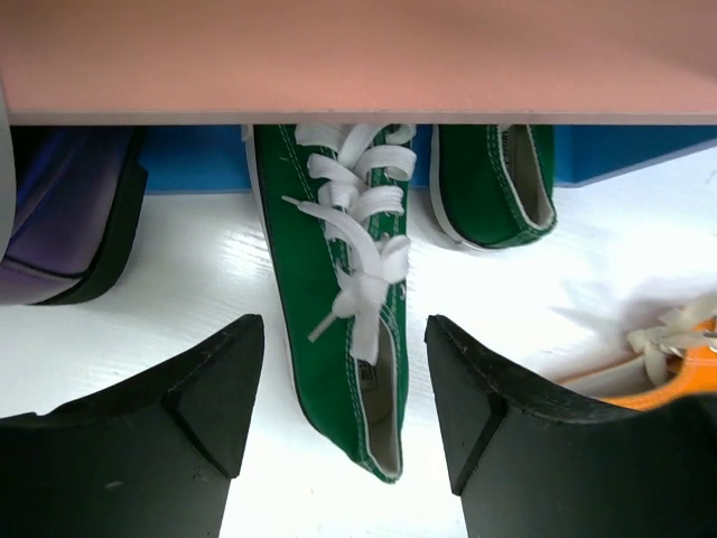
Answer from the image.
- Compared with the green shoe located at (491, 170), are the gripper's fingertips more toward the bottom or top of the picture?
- bottom
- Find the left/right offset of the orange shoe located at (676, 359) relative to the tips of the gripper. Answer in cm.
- 20.0 cm to the right
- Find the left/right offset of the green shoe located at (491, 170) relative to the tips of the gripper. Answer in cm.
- 6.8 cm to the right
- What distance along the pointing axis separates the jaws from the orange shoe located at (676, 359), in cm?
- 4.6 cm
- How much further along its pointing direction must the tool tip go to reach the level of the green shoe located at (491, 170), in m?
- 0.089 m
